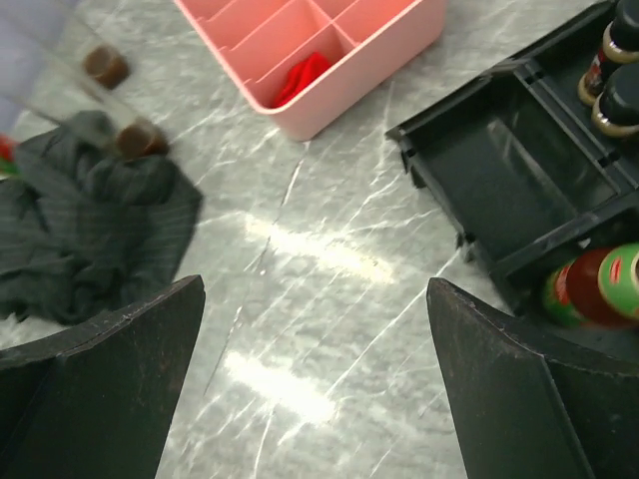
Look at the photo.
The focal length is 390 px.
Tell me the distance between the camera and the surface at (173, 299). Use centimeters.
12.3 cm.
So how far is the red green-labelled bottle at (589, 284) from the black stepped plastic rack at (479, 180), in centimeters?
17.6 cm.
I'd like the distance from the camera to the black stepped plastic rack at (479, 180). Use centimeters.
39.1 cm.
